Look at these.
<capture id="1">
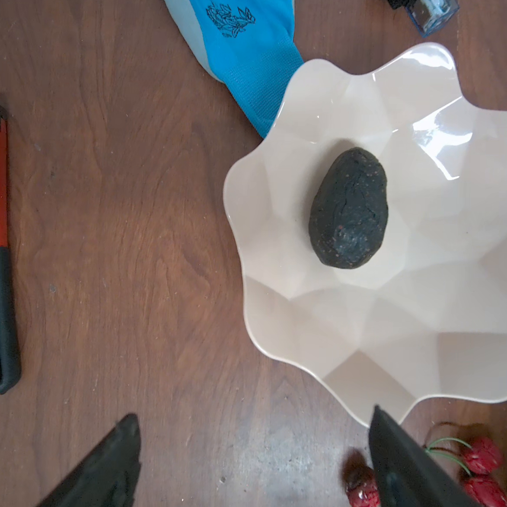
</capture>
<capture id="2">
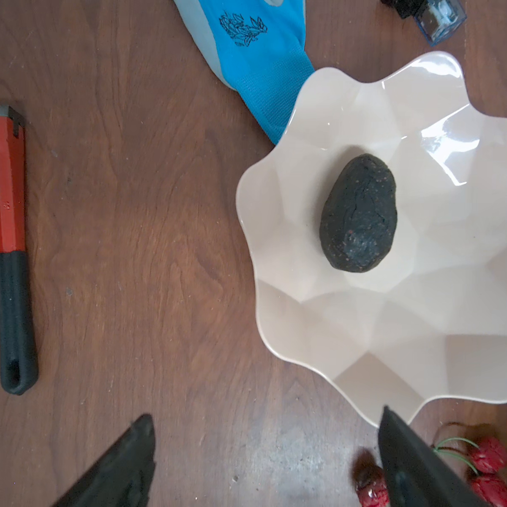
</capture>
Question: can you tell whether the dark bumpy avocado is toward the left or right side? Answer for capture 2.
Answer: right

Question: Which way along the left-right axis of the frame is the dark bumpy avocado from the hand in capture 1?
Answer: right

